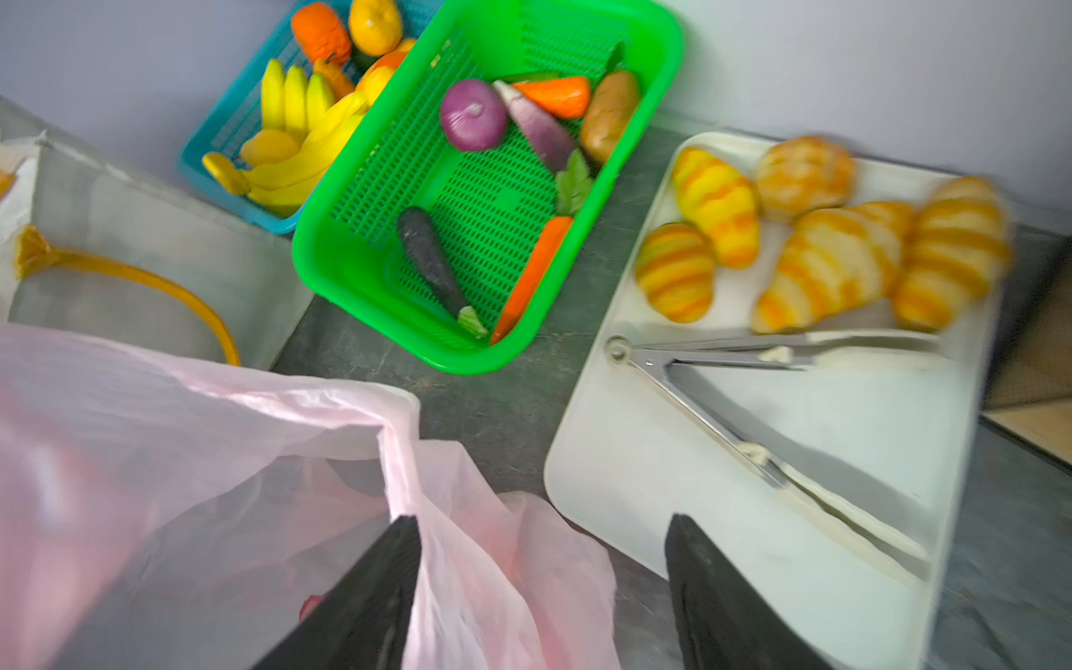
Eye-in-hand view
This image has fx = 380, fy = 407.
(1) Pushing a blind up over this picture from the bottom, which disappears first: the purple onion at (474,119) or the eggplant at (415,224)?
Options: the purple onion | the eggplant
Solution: the eggplant
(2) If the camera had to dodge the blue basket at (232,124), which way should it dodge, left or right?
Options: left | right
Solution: right
